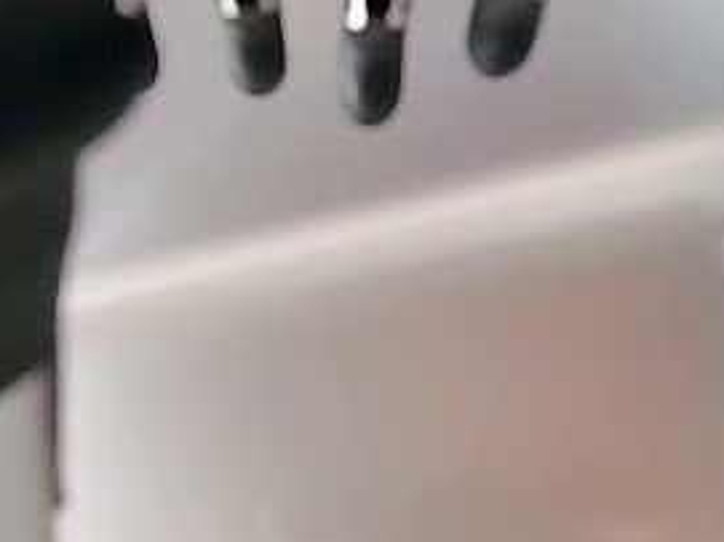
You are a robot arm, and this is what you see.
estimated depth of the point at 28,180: 2.5 inches.
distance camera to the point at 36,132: 2.5 inches.
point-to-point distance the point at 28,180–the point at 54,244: 0.4 inches.
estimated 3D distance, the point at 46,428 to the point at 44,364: 0.4 inches.
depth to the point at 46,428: 3.4 inches.
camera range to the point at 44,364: 3.1 inches.
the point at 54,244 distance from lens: 2.8 inches.
